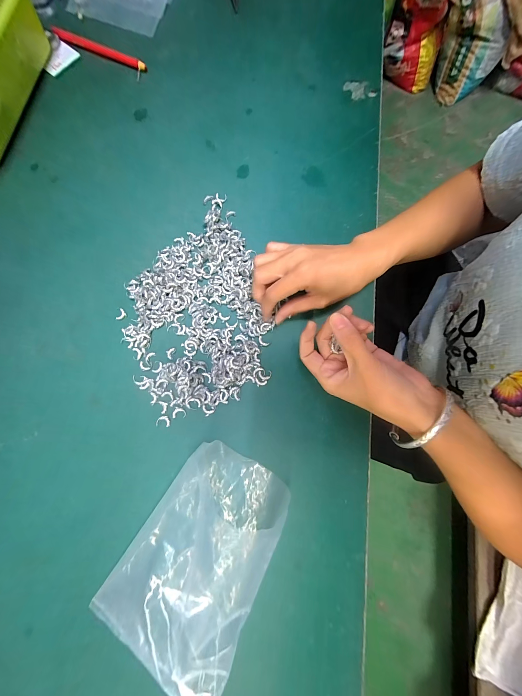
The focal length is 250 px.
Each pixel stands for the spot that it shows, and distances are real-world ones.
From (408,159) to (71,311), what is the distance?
5.240 ft

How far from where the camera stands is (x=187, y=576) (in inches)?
9.55

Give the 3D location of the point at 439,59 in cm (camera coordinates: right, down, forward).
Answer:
(86.2, -139.2, 118.2)

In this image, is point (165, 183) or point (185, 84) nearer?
point (165, 183)

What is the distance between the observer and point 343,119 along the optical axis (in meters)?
0.34

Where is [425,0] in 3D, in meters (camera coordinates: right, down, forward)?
(0.664, -1.406, 0.991)

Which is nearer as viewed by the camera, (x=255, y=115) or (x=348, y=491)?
(x=348, y=491)

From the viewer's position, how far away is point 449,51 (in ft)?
3.72

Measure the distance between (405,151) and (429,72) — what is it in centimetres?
41.7

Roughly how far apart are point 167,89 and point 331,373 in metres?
0.47

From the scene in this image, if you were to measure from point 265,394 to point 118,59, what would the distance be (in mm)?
531

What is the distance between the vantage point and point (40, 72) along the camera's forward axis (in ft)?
1.19

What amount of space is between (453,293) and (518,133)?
0.16 meters

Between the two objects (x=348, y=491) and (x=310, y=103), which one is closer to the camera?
(x=348, y=491)

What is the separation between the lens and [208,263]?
0.30 meters

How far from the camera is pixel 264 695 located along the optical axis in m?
0.23

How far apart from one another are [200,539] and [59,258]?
1.212 feet

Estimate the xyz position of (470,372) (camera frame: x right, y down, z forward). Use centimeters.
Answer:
(19.5, 2.3, 22.7)

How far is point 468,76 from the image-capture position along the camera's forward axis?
1.16 m

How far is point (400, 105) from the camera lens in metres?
1.26

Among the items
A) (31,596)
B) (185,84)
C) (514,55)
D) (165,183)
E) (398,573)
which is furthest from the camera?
(514,55)

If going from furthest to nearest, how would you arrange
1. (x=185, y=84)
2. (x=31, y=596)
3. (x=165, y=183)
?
(x=185, y=84) > (x=165, y=183) > (x=31, y=596)

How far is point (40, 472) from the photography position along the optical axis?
264 mm
